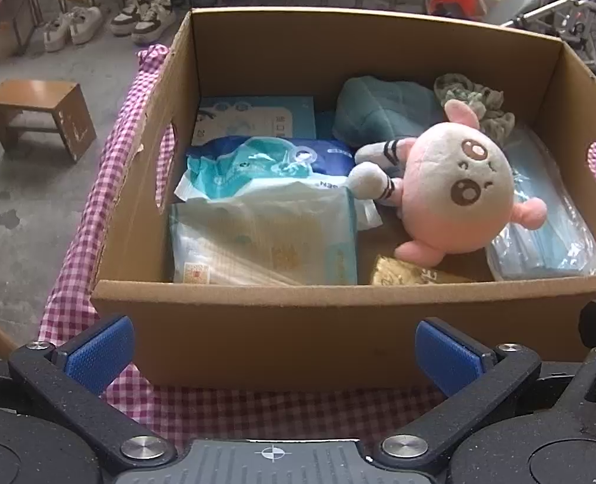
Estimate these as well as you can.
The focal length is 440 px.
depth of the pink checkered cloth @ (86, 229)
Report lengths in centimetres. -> The camera is 30.7 centimetres from the pink checkered cloth @ (86, 229).
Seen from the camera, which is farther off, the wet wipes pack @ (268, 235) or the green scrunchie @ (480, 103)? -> the green scrunchie
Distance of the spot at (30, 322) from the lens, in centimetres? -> The camera is 78.3 centimetres from the spot at (30, 322).
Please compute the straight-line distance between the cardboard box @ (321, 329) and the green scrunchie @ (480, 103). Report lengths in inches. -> That's roughly 10.5 inches.
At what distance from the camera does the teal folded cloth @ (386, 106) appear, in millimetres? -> I'd estimate 363 millimetres.
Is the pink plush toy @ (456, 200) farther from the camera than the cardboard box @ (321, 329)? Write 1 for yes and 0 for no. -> 1
